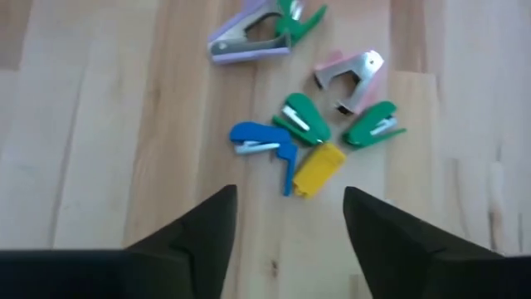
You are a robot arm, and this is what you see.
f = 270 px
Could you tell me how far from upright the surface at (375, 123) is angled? 82°
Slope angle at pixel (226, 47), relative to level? 9°
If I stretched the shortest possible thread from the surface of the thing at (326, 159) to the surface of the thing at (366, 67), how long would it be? 2 centimetres
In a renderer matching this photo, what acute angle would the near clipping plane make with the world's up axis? 82°
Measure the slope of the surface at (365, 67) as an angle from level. 12°
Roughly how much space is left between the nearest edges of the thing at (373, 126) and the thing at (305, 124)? 1 centimetre
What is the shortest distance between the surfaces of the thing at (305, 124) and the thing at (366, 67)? 1 centimetre
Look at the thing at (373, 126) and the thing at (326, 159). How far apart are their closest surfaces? 1 centimetre
